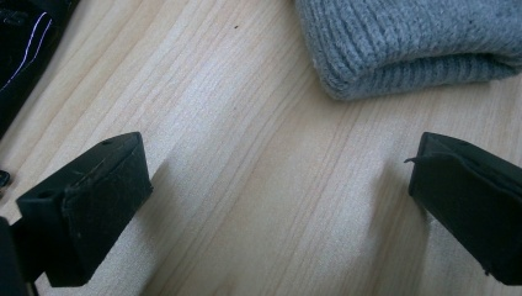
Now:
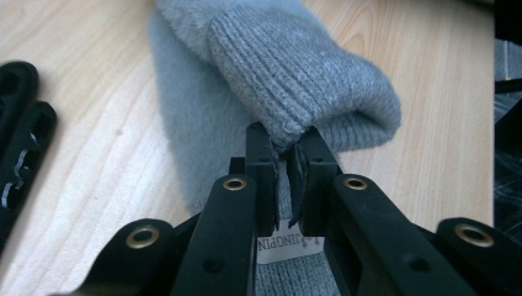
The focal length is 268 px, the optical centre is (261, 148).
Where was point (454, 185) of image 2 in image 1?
out of view
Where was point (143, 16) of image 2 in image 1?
out of view
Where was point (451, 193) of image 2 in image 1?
out of view
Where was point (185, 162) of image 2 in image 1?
out of view
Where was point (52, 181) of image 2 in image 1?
out of view
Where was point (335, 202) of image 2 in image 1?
on the gripper
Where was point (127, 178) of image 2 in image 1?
out of view
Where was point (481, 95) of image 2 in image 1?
out of view
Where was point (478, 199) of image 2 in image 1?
out of view
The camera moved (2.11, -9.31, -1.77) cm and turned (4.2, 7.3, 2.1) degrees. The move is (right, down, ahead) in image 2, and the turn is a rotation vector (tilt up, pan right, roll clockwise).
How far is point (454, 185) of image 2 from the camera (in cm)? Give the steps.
In image 1: out of view, so can't triangulate
Depth by eye ≈ 17.6 cm
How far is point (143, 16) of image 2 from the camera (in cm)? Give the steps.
In image 1: out of view, so can't triangulate
Depth by eye ≈ 20.7 cm
